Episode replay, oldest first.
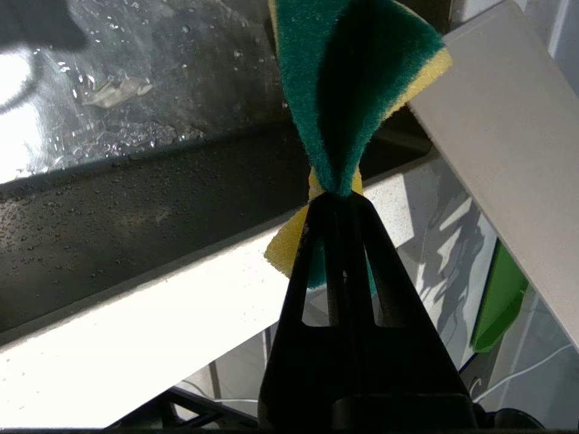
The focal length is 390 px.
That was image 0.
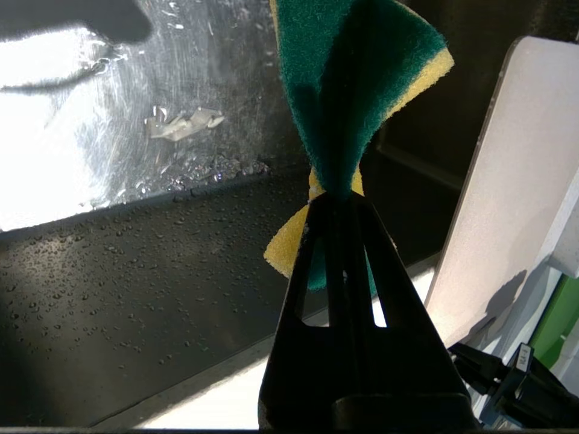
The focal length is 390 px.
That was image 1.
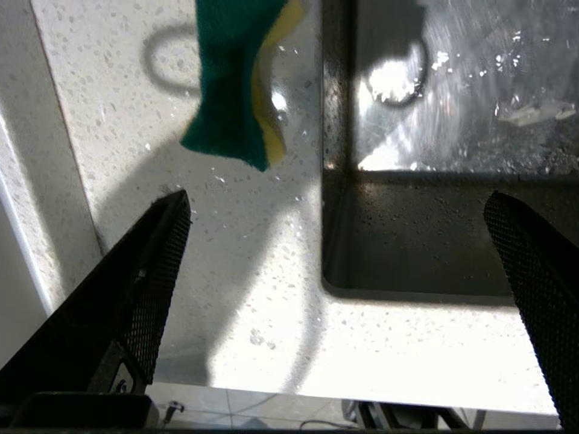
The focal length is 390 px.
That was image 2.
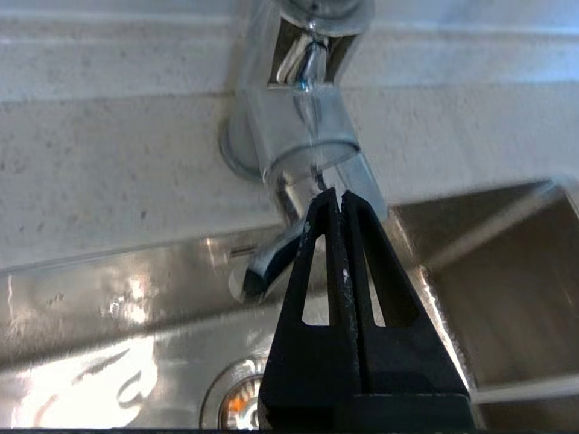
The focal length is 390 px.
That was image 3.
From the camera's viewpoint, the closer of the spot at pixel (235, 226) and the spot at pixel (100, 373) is the spot at pixel (235, 226).
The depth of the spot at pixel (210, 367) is 0.39 m.
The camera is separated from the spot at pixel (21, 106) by 0.26 m.
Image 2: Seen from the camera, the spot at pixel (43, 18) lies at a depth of 0.22 m.
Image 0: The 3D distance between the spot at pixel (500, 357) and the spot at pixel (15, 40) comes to 1.27 m.
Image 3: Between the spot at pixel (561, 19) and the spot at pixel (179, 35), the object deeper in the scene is the spot at pixel (561, 19).
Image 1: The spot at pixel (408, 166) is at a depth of 0.51 m.
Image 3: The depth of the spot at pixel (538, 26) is 0.35 m.
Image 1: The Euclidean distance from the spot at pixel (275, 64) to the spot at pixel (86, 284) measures 0.27 m.
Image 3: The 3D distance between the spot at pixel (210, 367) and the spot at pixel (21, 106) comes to 0.28 m.
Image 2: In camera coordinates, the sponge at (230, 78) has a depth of 0.19 m.
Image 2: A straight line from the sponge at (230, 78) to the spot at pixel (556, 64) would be 0.35 m long.
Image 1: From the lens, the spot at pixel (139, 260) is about 0.32 m away.
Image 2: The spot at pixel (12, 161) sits 0.21 m from the camera.
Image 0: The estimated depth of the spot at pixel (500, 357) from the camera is 1.10 m.
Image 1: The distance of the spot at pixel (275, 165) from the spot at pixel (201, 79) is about 0.13 m.
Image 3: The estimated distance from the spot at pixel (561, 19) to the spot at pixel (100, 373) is 0.53 m.
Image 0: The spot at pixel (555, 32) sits 0.44 m from the camera.
